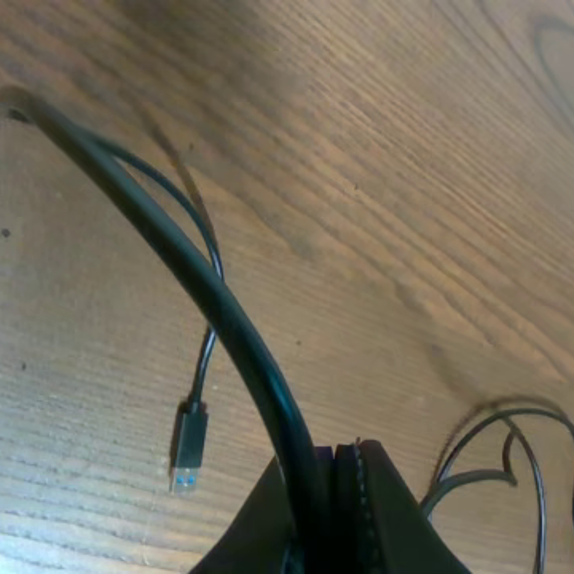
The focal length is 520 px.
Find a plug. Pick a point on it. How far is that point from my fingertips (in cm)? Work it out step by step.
Where the fingertips would meet: at (329, 470), depth ~ 9.5 cm
Plug: at (190, 428), depth ~ 26.6 cm
Ahead = object depth - fingertip depth = 26.6 - 9.5 = 17.1 cm
Right of the fingertips ~ -7.3 cm
Down from the fingertips ~ 3.9 cm
Distance = sqrt(ahead**2 + right**2 + down**2) = sqrt(17.1**2 + (-7.3)**2 + 3.9**2) = 19.0 cm
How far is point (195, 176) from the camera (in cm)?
26.4
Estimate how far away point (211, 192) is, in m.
0.269
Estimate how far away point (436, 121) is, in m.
0.351
